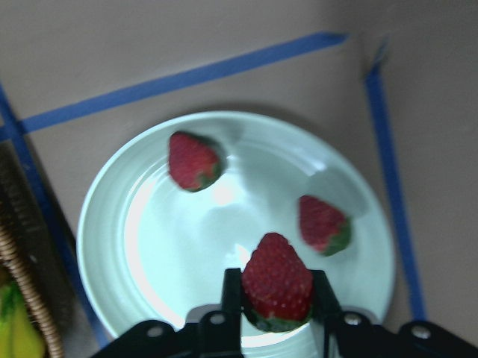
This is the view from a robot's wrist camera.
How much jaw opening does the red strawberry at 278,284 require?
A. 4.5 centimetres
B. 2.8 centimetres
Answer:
B
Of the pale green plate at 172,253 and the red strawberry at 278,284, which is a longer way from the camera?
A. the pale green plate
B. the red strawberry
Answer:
A
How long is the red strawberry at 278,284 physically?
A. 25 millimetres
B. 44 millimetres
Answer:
B
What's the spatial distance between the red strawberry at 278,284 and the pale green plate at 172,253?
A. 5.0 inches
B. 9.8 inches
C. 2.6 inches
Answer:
A
